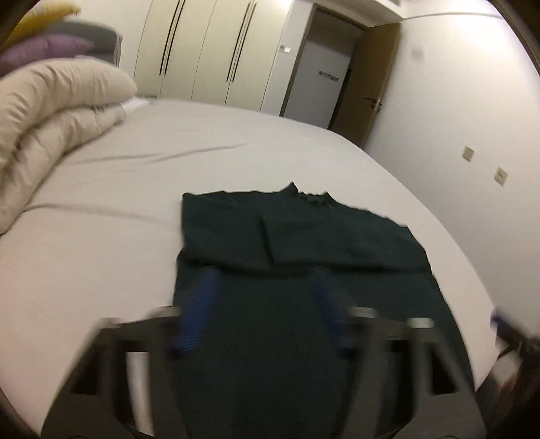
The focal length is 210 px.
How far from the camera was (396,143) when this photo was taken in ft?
5.795

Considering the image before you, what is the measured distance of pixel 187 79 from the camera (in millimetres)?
1835

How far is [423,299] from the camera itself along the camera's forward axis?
276 millimetres

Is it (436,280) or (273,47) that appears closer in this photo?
(436,280)

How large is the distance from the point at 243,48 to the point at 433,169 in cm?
223.8

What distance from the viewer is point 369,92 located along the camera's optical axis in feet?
6.763

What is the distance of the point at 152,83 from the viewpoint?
178.0 cm

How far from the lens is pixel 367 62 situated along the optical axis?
2.023 m

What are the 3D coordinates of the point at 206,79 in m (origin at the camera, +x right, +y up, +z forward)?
(-0.672, 1.580, 1.872)

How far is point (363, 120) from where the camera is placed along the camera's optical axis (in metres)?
2.219

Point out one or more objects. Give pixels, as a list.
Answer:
- dark green sweater (303, 303)
- light grey bed sheet (101, 236)
- doorway (320, 68)

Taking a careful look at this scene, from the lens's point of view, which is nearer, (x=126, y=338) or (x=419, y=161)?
(x=126, y=338)

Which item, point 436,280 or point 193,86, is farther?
point 193,86

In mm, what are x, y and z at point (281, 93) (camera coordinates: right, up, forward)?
(189, 1656, 2328)

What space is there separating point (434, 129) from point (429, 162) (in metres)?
0.327

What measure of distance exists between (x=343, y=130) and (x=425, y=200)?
165.0cm

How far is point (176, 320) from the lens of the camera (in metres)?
0.064

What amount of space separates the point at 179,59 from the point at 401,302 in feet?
8.753
